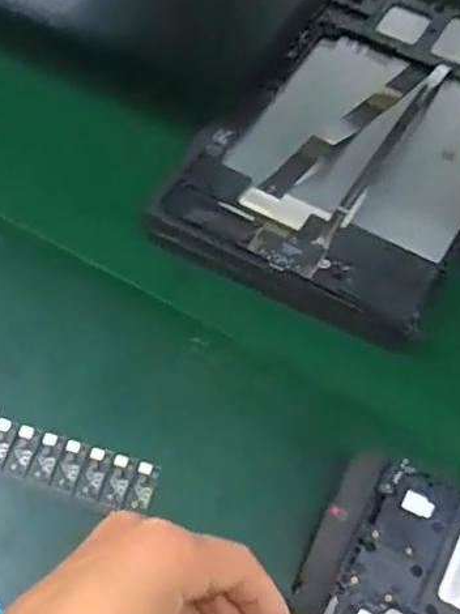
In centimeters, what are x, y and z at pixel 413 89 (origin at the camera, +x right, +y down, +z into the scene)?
(10.6, -12.6, 46.0)

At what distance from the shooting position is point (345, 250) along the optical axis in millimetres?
391

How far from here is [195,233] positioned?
396 mm

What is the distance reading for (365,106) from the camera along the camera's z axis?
0.456 m

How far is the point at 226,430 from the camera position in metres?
0.346

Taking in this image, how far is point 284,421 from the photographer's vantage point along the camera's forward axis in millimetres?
347

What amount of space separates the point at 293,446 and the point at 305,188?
0.499ft

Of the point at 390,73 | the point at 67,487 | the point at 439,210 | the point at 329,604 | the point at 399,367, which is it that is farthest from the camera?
the point at 390,73

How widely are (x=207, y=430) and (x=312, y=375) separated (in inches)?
2.32

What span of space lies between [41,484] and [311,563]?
12.8cm

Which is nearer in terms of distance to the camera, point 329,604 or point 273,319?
point 329,604

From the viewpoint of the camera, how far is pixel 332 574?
0.983 feet

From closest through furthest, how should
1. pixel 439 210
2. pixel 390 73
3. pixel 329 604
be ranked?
1. pixel 329 604
2. pixel 439 210
3. pixel 390 73

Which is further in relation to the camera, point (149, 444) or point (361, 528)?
point (149, 444)

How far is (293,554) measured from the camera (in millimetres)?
307

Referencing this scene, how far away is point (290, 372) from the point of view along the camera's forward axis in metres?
0.365

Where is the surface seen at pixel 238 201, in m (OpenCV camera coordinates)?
(0.004, -0.056, 0.409)

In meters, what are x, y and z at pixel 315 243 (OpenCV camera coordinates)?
(0.043, -0.032, 0.393)

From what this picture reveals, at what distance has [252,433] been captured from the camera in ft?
1.129

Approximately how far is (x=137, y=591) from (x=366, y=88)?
0.338 m

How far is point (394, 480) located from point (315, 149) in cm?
19.8

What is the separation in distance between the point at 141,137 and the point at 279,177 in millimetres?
97

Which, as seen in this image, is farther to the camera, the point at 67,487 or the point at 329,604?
the point at 67,487
